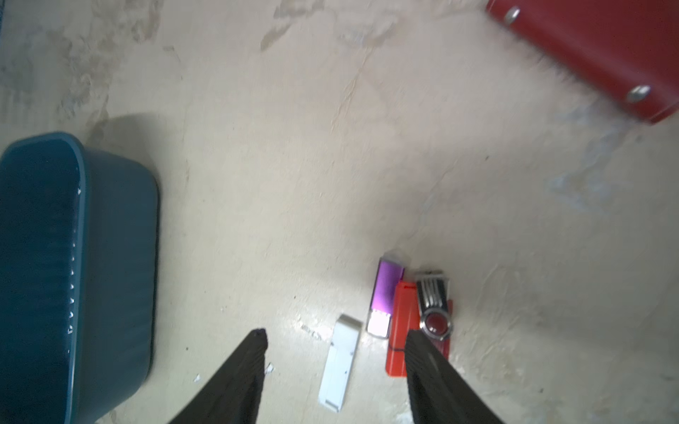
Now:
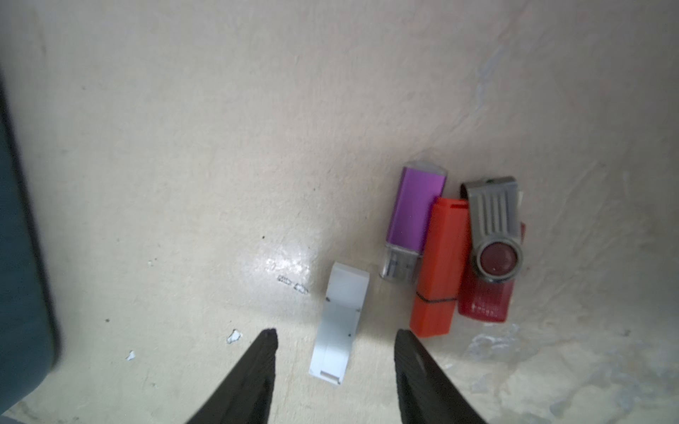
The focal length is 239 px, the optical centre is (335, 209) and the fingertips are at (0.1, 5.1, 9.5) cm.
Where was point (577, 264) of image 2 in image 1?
[497, 333]
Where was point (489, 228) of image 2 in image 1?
[429, 303]
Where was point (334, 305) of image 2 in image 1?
[335, 349]
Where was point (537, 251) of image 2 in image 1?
[469, 321]
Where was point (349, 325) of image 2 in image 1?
[345, 365]
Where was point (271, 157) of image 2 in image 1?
[303, 246]
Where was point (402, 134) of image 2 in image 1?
[380, 239]
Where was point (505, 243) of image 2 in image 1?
[440, 313]
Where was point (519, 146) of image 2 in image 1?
[449, 251]
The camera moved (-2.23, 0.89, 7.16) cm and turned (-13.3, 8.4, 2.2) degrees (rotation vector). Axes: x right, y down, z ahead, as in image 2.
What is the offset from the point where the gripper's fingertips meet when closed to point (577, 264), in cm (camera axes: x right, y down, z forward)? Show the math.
Match in image 1: (497, 333)
Lens distortion: small
Without the rotation = (497, 333) rotated by (13.3, -8.4, -2.2) degrees = (443, 258)
Parallax in x = 443 − 577 = -134 px
Pixels from centre = 443 − 335 = 108 px
Depth = (focal length × move right − pixels from centre × move ahead) ÷ parallax = (239 × (-2.23) − 108 × 7.16) ÷ (-134) = (-532.97 − 773.28) ÷ (-134) = -1306.25 ÷ (-134) = 9.7 cm
Right of the camera ≈ 9.9 cm
Down from the camera ≈ 2.1 cm
Offset = (right, down, depth) − fingertips = (9.9, 2.1, 9.7) − (0.1, 5.1, 9.5) = (9.8, -3.0, 0.2) cm
Between the fingers? no
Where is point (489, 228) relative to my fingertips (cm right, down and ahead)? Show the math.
Match in image 1: (429, 303)
Lens distortion: small
Without the rotation = (429, 303) rotated by (13.3, -8.4, -2.2) degrees = (388, 238)
Parallax in x = 388 − 489 = -101 px
Pixels from centre = 388 − 335 = 53 px
Depth = (focal length × move right − pixels from centre × move ahead) ÷ parallax = (239 × (-2.23) − 53 × 7.16) ÷ (-101) = (-532.97 − 379.48) ÷ (-101) = -912.45 ÷ (-101) = 9.0 cm
Right of the camera = (x − centre x) × depth ÷ focal length = (489 − 335) × 9.0 ÷ 239 = 5.8 cm
Down from the camera = (y − centre y) × depth ÷ focal length = (228 − 209) × 9.0 ÷ 239 = 0.7 cm
Offset = (right, down, depth) − fingertips = (5.8, 0.7, 9.0) − (0.1, 5.1, 9.5) = (5.7, -4.4, -0.5) cm
Between the fingers? no
